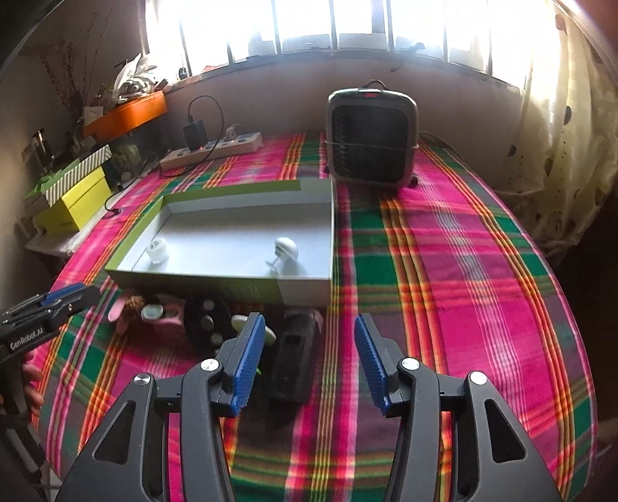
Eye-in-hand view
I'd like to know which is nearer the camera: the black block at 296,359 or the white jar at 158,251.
the black block
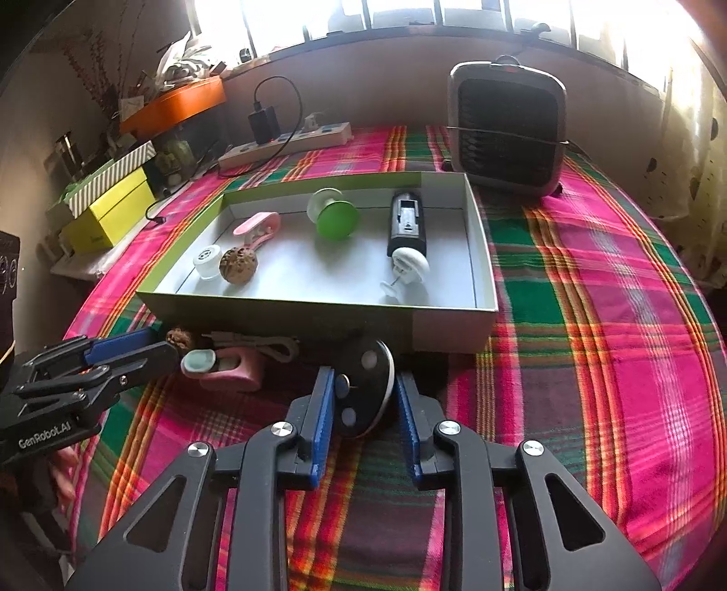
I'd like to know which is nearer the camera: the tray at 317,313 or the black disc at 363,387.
the black disc
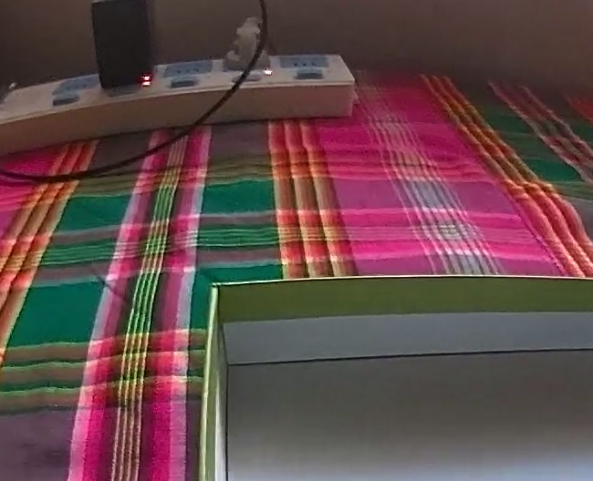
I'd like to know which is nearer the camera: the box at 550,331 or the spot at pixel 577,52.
the box at 550,331
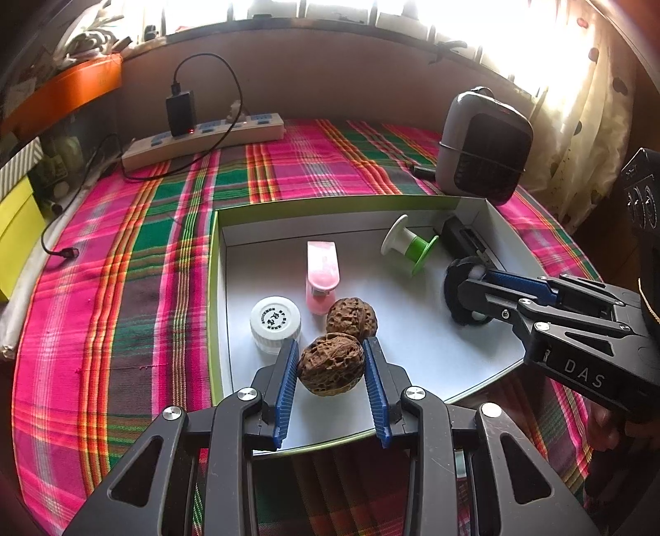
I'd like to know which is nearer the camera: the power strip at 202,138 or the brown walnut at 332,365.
the brown walnut
